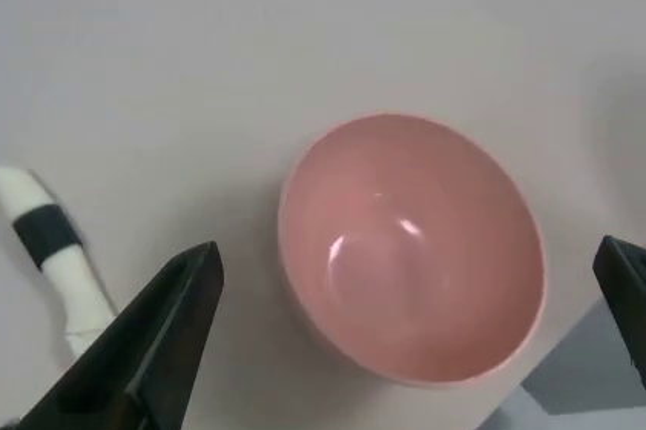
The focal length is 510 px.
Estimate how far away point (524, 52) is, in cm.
46.3
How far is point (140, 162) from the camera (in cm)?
28.9
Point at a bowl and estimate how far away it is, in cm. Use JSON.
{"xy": [413, 249], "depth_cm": 32.2}
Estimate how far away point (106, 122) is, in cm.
28.9
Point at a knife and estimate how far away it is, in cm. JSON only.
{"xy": [54, 260], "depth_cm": 24.5}
